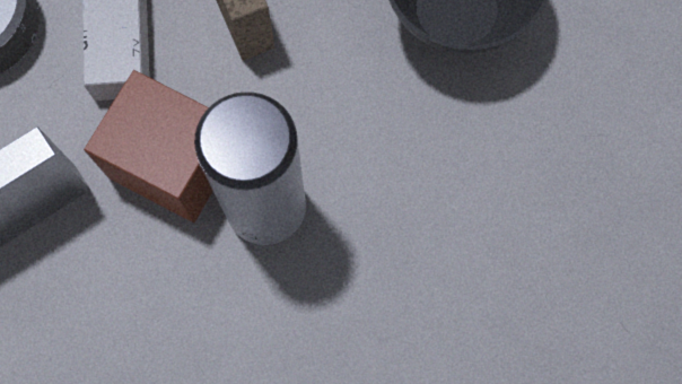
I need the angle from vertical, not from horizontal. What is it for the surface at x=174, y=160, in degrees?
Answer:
90
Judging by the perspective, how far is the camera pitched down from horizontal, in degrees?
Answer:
73
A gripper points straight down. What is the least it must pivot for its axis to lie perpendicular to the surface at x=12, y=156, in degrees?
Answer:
0
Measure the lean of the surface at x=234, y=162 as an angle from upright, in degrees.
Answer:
90
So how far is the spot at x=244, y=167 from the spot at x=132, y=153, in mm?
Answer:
113
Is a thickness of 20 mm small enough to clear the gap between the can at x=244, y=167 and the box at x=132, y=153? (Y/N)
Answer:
N
